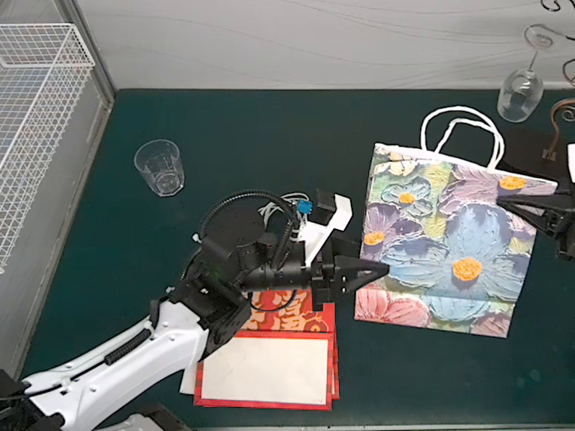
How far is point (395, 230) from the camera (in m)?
0.650
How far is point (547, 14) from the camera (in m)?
0.906
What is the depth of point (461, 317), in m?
0.705
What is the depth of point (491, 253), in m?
0.655
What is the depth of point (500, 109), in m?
0.971
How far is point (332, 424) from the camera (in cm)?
79.7
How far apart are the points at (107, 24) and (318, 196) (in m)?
0.760
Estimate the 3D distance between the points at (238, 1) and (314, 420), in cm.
78.1
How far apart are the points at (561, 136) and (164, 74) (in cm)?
88.0
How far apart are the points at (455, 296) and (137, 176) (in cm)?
65.1
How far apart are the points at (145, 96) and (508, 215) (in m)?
0.918
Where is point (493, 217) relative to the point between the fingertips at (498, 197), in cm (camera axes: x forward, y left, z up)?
1.6, 0.1, -2.5
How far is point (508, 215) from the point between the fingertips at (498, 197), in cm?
3.1
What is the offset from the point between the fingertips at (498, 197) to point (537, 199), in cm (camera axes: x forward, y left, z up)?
-2.8, -3.5, 0.1
